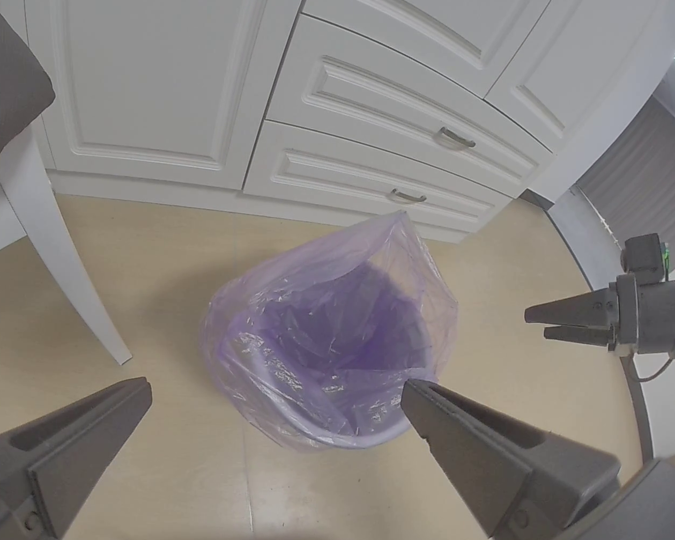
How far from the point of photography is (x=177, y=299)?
45.2cm

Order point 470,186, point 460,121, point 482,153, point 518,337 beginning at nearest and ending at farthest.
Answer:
point 460,121, point 482,153, point 470,186, point 518,337

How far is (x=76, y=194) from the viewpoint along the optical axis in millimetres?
423

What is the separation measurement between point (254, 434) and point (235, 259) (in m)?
0.341

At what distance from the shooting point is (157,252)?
1.560 ft

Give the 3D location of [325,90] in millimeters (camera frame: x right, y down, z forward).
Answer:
(-10, -294, 407)

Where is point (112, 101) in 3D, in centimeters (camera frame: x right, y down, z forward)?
(-34.8, -27.2, 29.8)

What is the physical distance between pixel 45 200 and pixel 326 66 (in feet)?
1.378

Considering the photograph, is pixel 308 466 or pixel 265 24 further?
pixel 308 466

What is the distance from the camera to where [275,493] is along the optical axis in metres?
0.374

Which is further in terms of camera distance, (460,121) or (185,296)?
(460,121)

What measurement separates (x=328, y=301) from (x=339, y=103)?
338mm

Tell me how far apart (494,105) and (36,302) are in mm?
966

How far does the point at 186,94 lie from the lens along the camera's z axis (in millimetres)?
339

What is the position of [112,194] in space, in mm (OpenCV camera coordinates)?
(-479, -160, 456)

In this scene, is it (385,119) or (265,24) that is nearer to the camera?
(265,24)

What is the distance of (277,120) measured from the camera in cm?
43.0

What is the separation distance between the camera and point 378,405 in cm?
29.3

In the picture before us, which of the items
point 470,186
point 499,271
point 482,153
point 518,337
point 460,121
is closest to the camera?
point 460,121

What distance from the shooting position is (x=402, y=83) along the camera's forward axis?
0.424 metres

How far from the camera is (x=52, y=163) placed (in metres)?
0.332

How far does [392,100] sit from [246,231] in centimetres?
41.2

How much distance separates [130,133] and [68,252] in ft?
1.198
